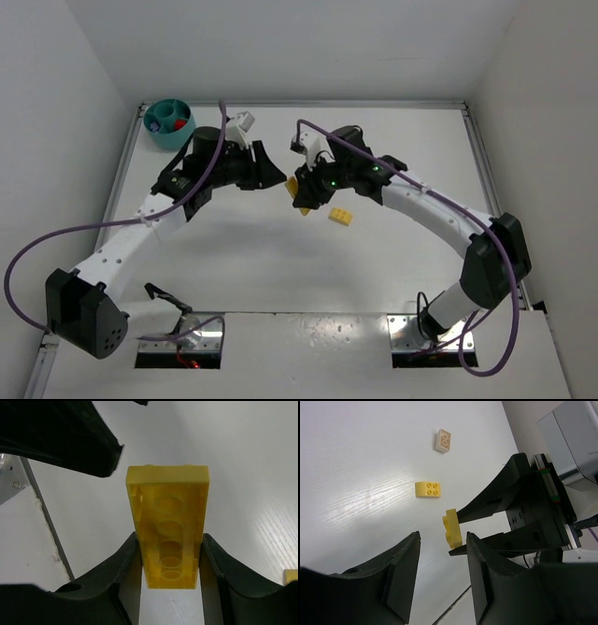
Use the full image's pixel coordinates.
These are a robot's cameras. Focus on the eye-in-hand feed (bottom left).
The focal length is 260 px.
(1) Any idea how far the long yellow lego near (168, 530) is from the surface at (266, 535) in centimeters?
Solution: 22.0 centimeters
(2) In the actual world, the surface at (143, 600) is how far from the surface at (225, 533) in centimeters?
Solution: 14.3 centimeters
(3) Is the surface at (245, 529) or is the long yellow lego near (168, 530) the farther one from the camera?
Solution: the surface at (245, 529)
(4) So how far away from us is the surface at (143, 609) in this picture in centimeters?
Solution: 35.3 centimeters
